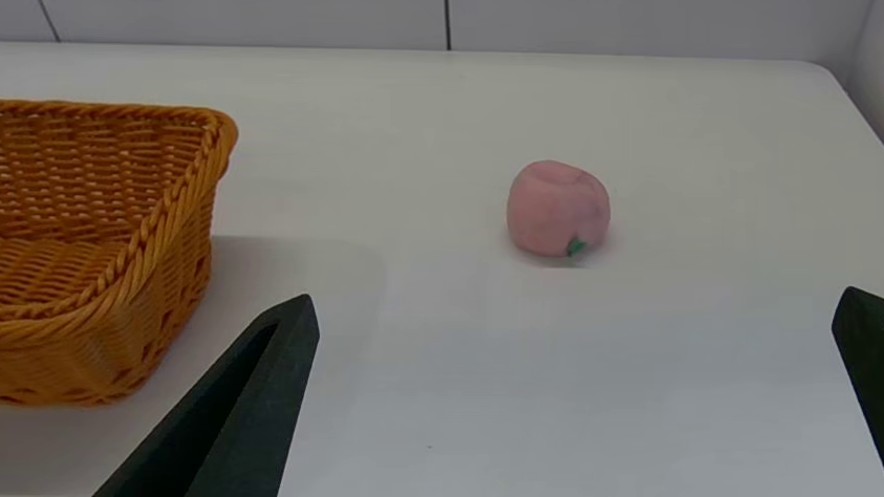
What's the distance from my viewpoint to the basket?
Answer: It's 407 mm away.
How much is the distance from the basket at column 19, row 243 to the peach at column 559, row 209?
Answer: About 326 mm.
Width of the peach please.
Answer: 62 mm or so.
